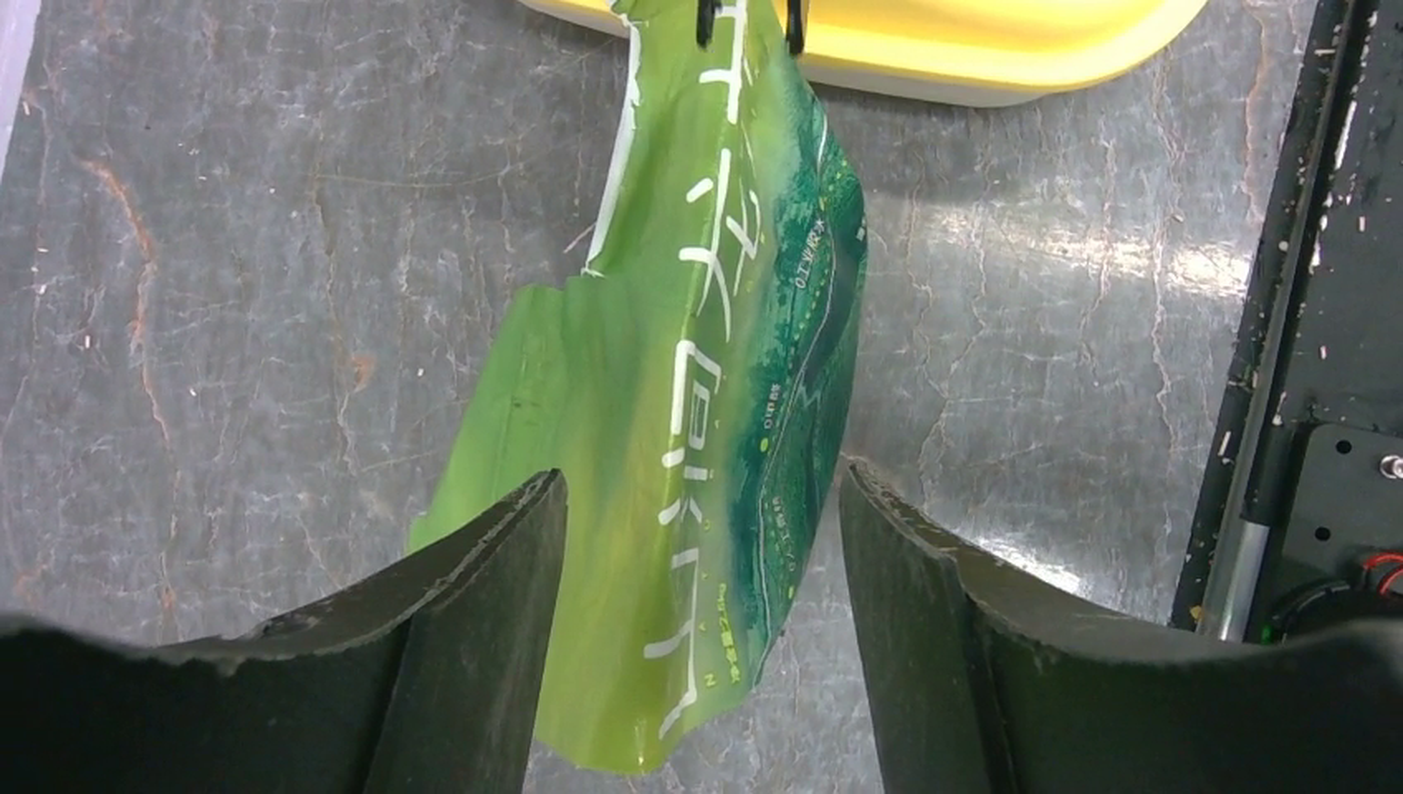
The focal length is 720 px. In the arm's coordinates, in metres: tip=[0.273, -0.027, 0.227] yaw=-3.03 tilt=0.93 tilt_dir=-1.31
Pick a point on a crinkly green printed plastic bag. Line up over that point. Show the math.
Crinkly green printed plastic bag: pixel (664, 387)
Going straight down, the gripper lands at: (753, 466)
Gap right in the image: about -0.012 m
Gap up in the image: about 0.022 m
Image right, in the arm's axes = (cos(yaw), sin(yaw)) = (cos(-3.03), sin(-3.03)) = (-0.994, -0.111)
Image up, in the arm's axes = (-sin(yaw), cos(yaw)) = (0.111, -0.994)
Move = gap right * image right + gap up * image up = -0.012 * (-0.994, -0.111) + 0.022 * (0.111, -0.994) = (0.014, -0.021) m
Target = tip + move = (0.273, -0.027) + (0.014, -0.021) = (0.287, -0.048) m
Distance to move = sqrt(0.014^2 + (-0.021)^2) = 0.025 m
Lined up to begin with (within 0.02 m)? 0.025 >= 0.02, so no
